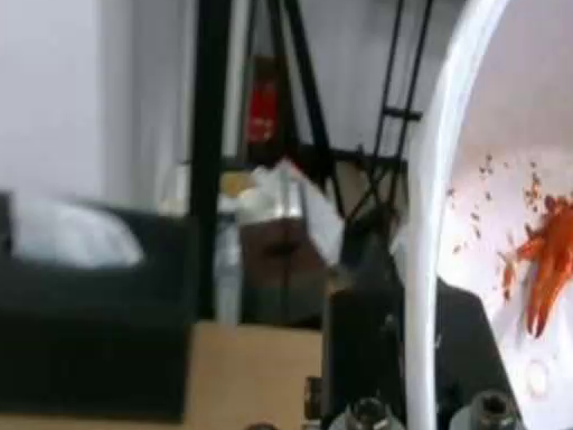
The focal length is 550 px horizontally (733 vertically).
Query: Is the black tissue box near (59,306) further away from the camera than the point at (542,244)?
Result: Yep.
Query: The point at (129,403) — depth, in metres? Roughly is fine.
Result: 0.47
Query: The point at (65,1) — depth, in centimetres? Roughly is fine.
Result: 47
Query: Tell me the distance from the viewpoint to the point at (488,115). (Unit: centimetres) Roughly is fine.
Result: 19
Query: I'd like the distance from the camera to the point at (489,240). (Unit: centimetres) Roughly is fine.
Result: 19
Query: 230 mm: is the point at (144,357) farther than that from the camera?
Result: Yep.
